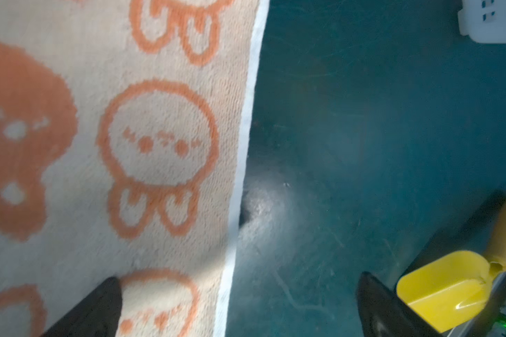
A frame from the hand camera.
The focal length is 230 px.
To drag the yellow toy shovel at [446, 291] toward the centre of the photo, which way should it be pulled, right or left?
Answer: left
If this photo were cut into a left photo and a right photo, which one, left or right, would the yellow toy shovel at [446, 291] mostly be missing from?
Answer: left
